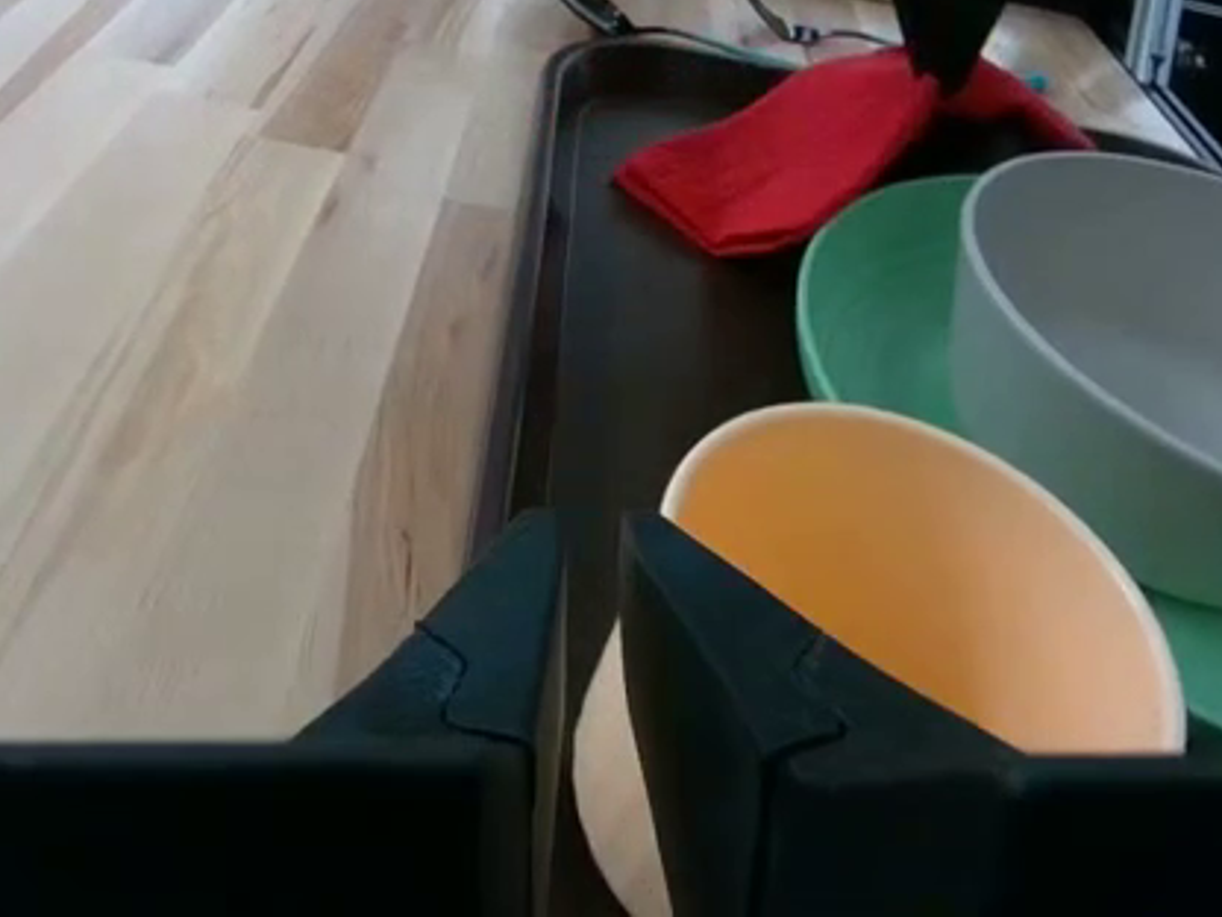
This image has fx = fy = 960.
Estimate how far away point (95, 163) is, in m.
0.369
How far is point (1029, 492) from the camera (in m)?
0.178
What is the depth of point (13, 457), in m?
0.262
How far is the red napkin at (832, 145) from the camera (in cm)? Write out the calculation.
Actual size ≈ 16.6 cm
Edge pixels: (649, 205), (1020, 84)
Size in the image = sqrt((1020 - 649)^2 + (205 - 84)^2) = 390 px
Depth = focal length * actual size / size in the image = 960 * 16.6 / 390 = 40.9 cm
